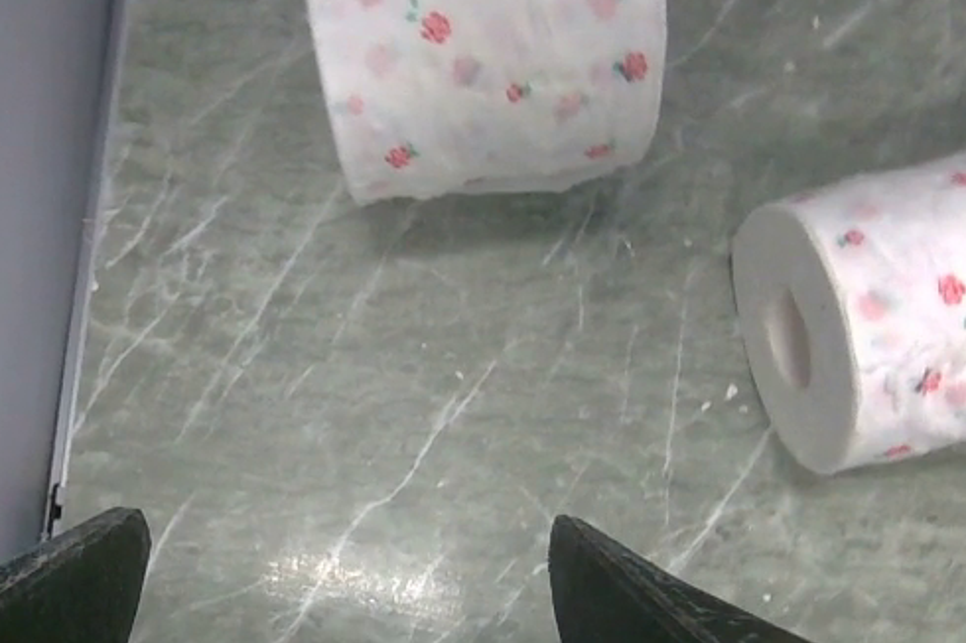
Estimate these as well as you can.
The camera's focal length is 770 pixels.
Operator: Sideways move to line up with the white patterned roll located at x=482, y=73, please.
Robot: 3.2 cm to the right
